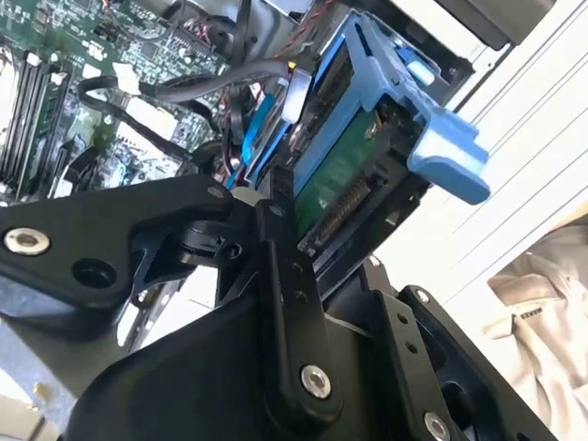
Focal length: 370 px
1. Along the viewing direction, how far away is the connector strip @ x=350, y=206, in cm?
10.9 centimeters.
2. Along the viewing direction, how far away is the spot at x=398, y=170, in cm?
9.8 centimeters.
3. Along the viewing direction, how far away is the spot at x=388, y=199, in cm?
10.2 centimeters.
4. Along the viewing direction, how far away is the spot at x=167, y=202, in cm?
9.1 centimeters.
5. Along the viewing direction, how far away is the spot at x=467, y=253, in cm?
46.7 centimeters.
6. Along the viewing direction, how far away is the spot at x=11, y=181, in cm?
36.2 centimeters.
